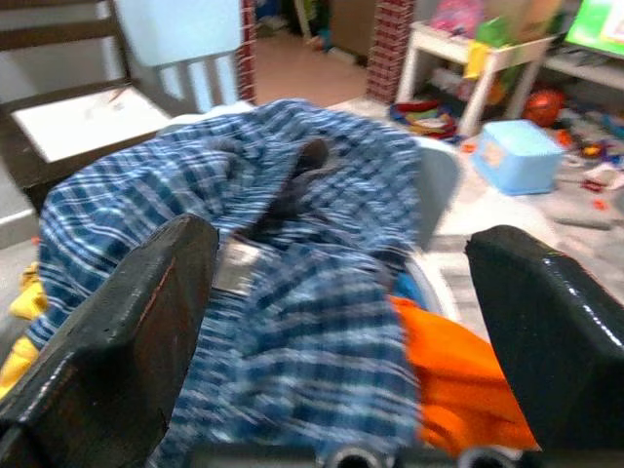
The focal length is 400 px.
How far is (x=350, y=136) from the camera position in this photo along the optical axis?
0.45m

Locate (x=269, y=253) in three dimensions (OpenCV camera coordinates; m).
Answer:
(-0.030, 0.018, 0.293)

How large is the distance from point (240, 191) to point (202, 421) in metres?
0.17

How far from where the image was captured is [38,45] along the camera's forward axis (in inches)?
36.90

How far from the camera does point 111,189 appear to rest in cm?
32.0

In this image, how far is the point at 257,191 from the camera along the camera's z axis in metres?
0.32

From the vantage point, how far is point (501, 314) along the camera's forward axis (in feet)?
0.28

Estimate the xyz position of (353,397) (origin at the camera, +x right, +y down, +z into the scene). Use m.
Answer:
(0.025, 0.099, 0.235)

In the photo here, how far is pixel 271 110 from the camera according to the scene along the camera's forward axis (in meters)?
0.45

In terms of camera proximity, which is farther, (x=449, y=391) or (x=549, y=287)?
(x=449, y=391)

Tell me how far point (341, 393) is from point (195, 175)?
18.1 cm

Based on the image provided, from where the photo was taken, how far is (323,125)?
462mm

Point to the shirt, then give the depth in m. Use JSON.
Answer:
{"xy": [292, 283], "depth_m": 0.264}

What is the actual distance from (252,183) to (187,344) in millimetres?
260

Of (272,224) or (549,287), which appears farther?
(272,224)

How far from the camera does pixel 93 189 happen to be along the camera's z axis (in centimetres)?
31.0

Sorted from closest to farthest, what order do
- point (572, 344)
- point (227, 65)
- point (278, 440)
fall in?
point (572, 344) < point (278, 440) < point (227, 65)

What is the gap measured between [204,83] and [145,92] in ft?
0.88
